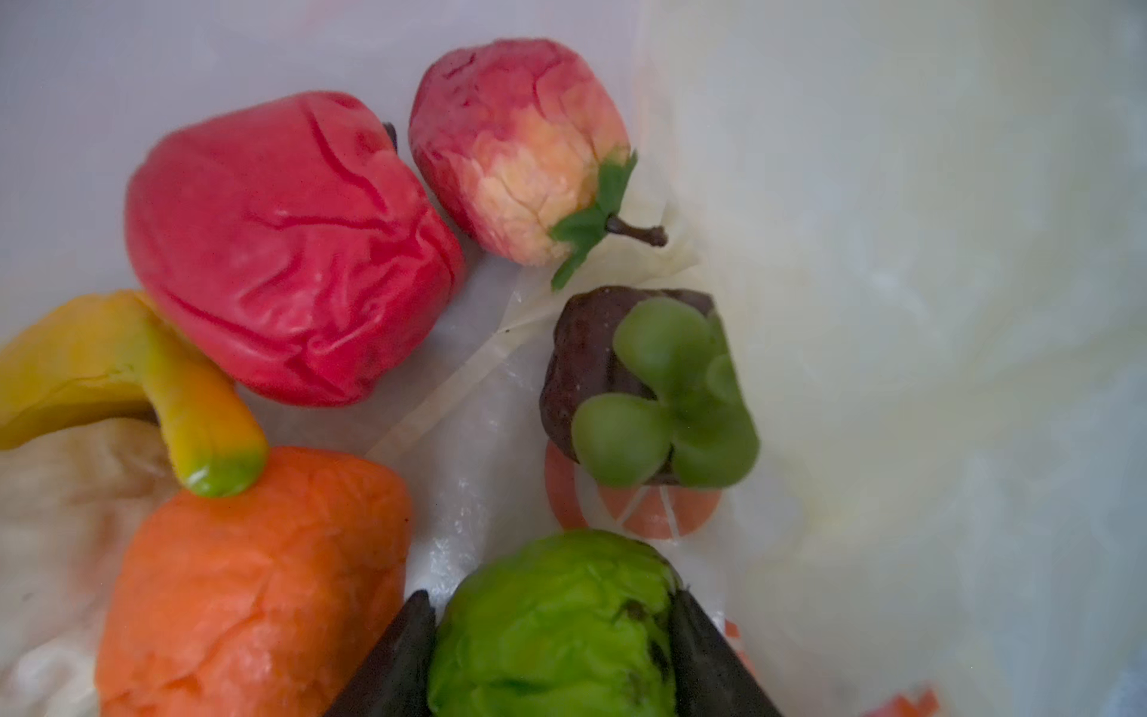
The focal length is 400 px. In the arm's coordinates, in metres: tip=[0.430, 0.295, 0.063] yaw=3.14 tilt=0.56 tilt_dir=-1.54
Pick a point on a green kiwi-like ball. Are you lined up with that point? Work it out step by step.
Green kiwi-like ball: pixel (553, 628)
Going straight down, the gripper lands at: (559, 607)
Error right in the picture ≈ -0.001 m
Error up in the picture ≈ 0.009 m (measured in the arm's xy plane; from this camera angle, the point appears below the landing spot)
Picture right, in the arm's axes = (cos(yaw), sin(yaw)) = (cos(3.14), sin(3.14)) = (-1.000, 0.002)
Picture up, in the arm's axes = (-sin(yaw), cos(yaw)) = (-0.002, -1.000)
Move = error right × picture right + error up × picture up = -0.001 × (-1.000, 0.002) + 0.009 × (-0.002, -1.000) = (0.001, -0.009) m
Target = tip + move = (0.430, 0.295) + (0.001, -0.009) = (0.431, 0.286) m
Length of the move = √(0.001² + (-0.009)²) = 0.009 m
Lined up (within 0.02 m)? 0.009 < 0.02, so yes
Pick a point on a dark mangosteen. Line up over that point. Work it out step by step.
Dark mangosteen: pixel (590, 359)
Going straight down, the gripper lands at: (559, 607)
Error right in the picture ≈ 0.007 m
Error up in the picture ≈ 0.054 m
Picture right, in the arm's axes = (cos(yaw), sin(yaw)) = (cos(3.14), sin(3.14)) = (-1.000, 0.002)
Picture up, in the arm's axes = (-sin(yaw), cos(yaw)) = (-0.002, -1.000)
Move = error right × picture right + error up × picture up = 0.007 × (-1.000, 0.002) + 0.054 × (-0.002, -1.000) = (-0.007, -0.054) m
Target = tip + move = (0.430, 0.295) + (-0.007, -0.054) = (0.423, 0.241) m
Length of the move = √((-0.007)² + (-0.054)²) = 0.054 m
Already lined up (within 0.02 m)? 0.054 ≥ 0.02, so no
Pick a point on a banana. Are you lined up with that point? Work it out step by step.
Banana: pixel (123, 366)
Going straight down, the gripper lands at: (559, 607)
Error right in the picture ≈ -0.108 m
Error up in the picture ≈ 0.052 m
Picture right, in the arm's axes = (cos(yaw), sin(yaw)) = (cos(3.14), sin(3.14)) = (-1.000, 0.002)
Picture up, in the arm's axes = (-sin(yaw), cos(yaw)) = (-0.002, -1.000)
Move = error right × picture right + error up × picture up = -0.108 × (-1.000, 0.002) + 0.052 × (-0.002, -1.000) = (0.108, -0.052) m
Target = tip + move = (0.430, 0.295) + (0.108, -0.052) = (0.538, 0.243) m
Length of the move = √(0.108² + (-0.052)²) = 0.120 m
Lined up (within 0.02 m)? 0.120 ≥ 0.02, so no
